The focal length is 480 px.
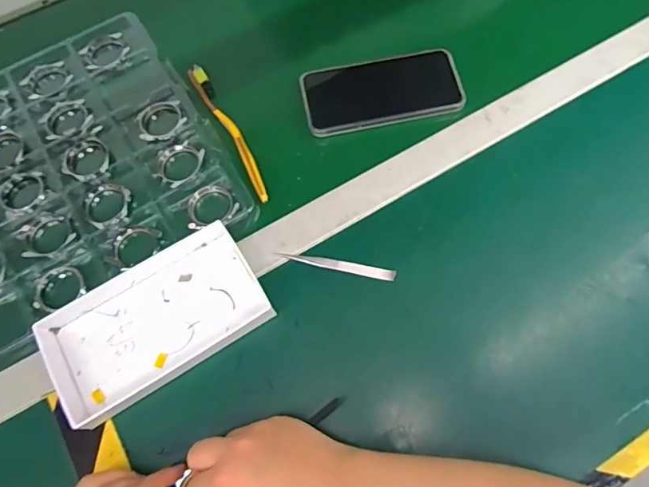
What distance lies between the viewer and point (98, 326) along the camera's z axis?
43.2 centimetres

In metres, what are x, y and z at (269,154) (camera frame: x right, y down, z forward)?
(-0.055, -0.091, 0.495)

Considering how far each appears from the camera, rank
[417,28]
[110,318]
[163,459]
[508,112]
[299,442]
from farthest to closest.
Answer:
[417,28] → [508,112] → [110,318] → [163,459] → [299,442]

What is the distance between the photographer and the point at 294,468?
1.043 feet

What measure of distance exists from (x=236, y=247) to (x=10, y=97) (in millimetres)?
314

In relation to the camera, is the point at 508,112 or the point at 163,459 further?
the point at 508,112

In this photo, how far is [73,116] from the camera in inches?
20.94

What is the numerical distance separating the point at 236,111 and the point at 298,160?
0.09m

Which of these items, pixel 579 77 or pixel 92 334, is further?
pixel 579 77

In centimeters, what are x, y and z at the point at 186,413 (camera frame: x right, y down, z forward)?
(-11.3, 14.1, 40.3)

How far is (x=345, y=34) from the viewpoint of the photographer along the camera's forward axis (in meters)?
0.82

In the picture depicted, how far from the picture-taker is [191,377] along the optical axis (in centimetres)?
41.2

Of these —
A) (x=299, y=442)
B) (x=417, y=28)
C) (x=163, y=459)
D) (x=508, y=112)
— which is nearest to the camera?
(x=299, y=442)

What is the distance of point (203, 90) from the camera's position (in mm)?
522

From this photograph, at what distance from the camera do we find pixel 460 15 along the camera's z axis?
1.00 meters

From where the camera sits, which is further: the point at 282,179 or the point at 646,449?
the point at 282,179

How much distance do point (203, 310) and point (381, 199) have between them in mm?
192

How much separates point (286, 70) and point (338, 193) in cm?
17.2

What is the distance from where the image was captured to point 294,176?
48.6 cm

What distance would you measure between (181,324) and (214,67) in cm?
29.1

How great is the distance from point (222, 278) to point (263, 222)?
6.7 centimetres

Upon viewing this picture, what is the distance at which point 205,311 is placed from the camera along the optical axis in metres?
0.43

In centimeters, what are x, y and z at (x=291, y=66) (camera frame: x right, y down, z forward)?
(-3.5, -19.7, 54.2)
